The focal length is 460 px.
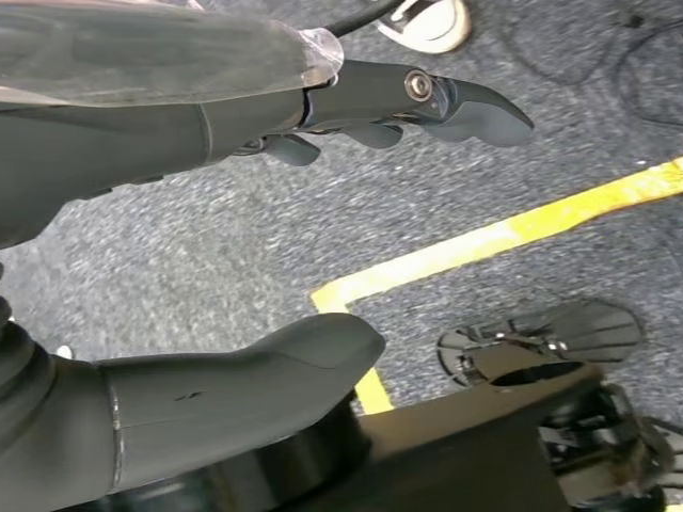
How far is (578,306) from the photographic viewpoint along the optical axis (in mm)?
529

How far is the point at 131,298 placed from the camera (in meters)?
0.821

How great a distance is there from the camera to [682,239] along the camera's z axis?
0.480 meters

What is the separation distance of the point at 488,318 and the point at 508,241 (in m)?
0.101

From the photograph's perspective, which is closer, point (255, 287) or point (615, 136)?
point (615, 136)

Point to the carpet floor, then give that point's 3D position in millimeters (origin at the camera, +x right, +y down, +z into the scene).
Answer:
(566, 140), at (262, -135, 520)

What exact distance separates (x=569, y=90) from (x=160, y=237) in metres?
0.650

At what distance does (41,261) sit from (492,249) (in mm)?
857

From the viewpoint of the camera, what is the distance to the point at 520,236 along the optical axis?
1.798ft

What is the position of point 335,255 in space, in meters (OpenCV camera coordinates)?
(-0.007, -0.001, 0.648)

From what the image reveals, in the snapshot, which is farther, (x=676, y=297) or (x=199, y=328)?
(x=199, y=328)

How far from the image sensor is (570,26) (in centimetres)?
51.8

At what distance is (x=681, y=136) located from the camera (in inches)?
18.50

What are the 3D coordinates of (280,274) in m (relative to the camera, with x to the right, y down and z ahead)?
(-0.088, 0.028, 0.687)

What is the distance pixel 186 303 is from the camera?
30.10 inches

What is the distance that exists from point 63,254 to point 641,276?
95.7 centimetres

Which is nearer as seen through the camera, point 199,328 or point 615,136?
point 615,136

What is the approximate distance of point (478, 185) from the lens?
564mm
